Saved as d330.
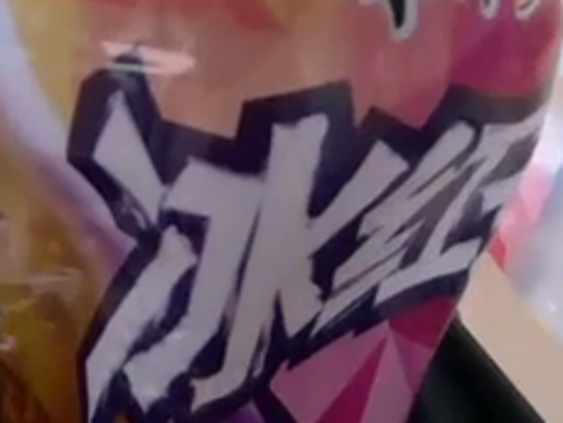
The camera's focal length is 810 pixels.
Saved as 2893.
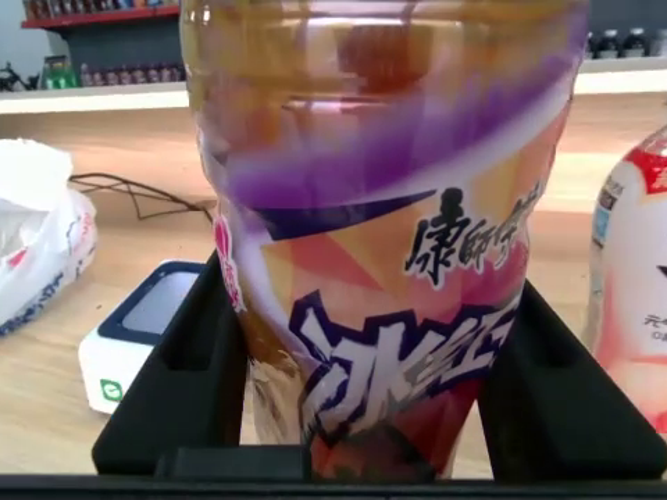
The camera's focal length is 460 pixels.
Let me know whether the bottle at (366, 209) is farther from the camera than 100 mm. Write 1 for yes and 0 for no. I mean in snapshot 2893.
0

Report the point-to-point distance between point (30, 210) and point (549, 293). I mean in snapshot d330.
The direct distance between point (30, 210) and point (549, 293) works out to 149 mm.

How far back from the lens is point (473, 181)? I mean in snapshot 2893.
Point (473, 181) has a depth from the camera of 65 mm.

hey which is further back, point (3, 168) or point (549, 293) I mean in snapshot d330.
Of point (3, 168) and point (549, 293), the more distant from the viewpoint is point (549, 293).

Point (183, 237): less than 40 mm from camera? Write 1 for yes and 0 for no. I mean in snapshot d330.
0

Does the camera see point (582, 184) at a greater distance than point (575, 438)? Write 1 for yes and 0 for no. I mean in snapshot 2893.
1

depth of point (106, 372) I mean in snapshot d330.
The z-distance from the camera to point (106, 372) is 71 mm.

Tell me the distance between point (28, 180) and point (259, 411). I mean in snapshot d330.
The 3D distance between point (28, 180) and point (259, 411) comes to 30 mm.

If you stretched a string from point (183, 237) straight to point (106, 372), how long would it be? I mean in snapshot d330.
A string stretched from point (183, 237) to point (106, 372) would measure 16 mm.

